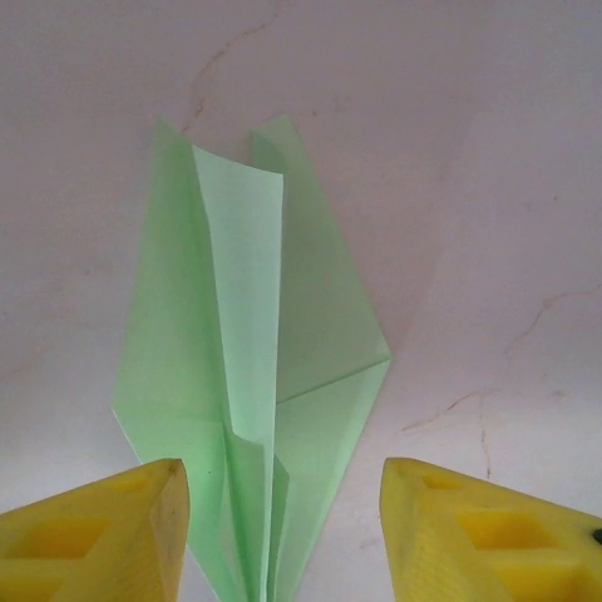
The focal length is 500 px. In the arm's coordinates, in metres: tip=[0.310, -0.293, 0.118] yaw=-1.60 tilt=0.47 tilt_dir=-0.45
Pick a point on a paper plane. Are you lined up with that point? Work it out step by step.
Paper plane: at (251, 364)
Where the gripper would land: (233, 386)
Offset right in the picture ≈ 0.007 m
Offset up in the picture ≈ 0.007 m
Picture right, in the arm's axes = (cos(yaw), sin(yaw)) = (cos(-1.60), sin(-1.60)) = (-0.029, -1.000)
Picture up, in the arm's axes = (-sin(yaw), cos(yaw)) = (1.000, -0.029)
Move = offset right · picture right + offset up · picture up = 0.007 · (-0.029, -1.000) + 0.007 · (1.000, -0.029) = (0.007, -0.007) m
Target = tip + move = (0.310, -0.293) + (0.007, -0.007) = (0.317, -0.300) m
Length of the move = √(0.007² + (-0.007)²) = 0.010 m
Lined up (within 0.02 m)? 0.010 < 0.02, so yes
